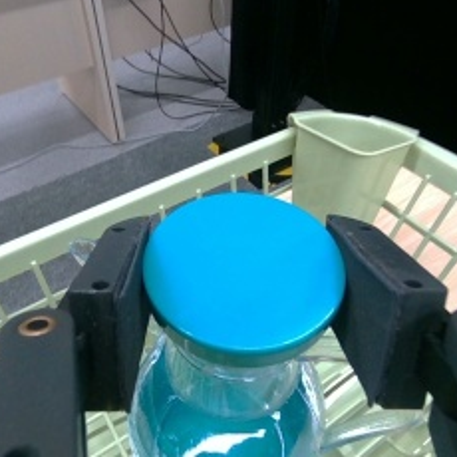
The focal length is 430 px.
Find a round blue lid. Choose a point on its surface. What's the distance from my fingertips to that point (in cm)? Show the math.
Where the fingertips would meet: at (241, 247), depth: about 11.4 cm
Round blue lid: at (243, 267), depth: about 8.1 cm
Ahead = object depth - fingertip depth = 8.1 - 11.4 = -3.3 cm
Right of the fingertips: about -0.2 cm
Down from the fingertips: about 0.2 cm
Total distance = sqrt(ahead^2 + right^2 + down^2) = sqrt((-3.3)^2 + (-0.2)^2 + 0.2^2) = 3.3 cm
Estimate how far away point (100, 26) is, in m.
1.392
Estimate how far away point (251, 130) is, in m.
1.635
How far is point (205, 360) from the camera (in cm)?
7.4
